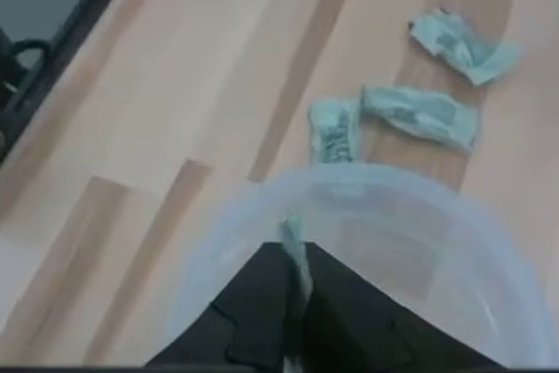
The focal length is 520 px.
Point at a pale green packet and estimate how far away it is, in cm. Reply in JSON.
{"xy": [484, 60], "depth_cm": 27.9}
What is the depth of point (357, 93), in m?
0.282
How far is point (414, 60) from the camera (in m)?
0.288
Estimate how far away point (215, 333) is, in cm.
6.7
